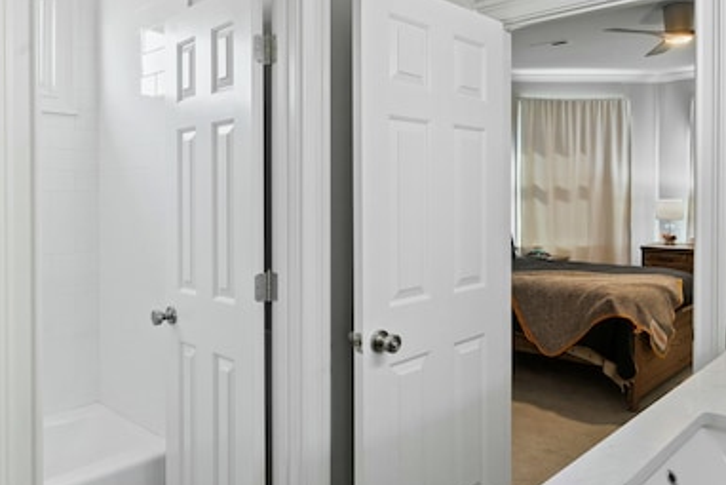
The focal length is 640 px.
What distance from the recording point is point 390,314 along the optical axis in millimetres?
1867

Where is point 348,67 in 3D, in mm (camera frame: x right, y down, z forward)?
(-36, -528, 2008)

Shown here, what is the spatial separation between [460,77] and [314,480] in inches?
52.9

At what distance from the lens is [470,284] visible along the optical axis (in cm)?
219

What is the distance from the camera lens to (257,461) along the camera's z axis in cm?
195

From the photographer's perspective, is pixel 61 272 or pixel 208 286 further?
pixel 61 272

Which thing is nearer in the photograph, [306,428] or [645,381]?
[306,428]

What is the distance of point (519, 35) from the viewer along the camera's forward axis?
224 inches

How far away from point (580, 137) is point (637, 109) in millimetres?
749

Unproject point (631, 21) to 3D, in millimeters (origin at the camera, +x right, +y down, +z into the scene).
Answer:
(2239, -1832, 5233)

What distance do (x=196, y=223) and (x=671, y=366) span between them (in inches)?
138

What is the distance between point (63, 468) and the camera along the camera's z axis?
2698 millimetres

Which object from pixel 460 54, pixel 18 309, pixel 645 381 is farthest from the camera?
pixel 645 381

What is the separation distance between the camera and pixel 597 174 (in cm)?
732

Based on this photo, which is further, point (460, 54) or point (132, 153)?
point (132, 153)

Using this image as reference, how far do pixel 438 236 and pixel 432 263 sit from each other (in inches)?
3.5

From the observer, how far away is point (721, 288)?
176 centimetres

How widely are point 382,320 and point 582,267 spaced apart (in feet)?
13.3

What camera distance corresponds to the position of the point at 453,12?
2091 mm

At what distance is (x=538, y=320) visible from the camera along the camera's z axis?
433 cm

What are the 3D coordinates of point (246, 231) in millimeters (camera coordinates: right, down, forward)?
(-338, -31, 1963)

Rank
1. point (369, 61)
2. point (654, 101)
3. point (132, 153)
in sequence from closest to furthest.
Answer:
point (369, 61), point (132, 153), point (654, 101)

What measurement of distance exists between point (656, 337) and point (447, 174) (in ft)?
8.10
